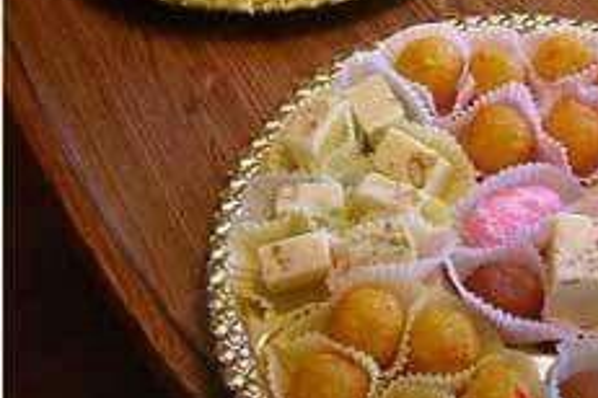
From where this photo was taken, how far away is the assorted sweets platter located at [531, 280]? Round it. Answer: 1.3 m
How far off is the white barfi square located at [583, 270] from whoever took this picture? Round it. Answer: 1.2 m
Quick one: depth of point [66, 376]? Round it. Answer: 2.1 m
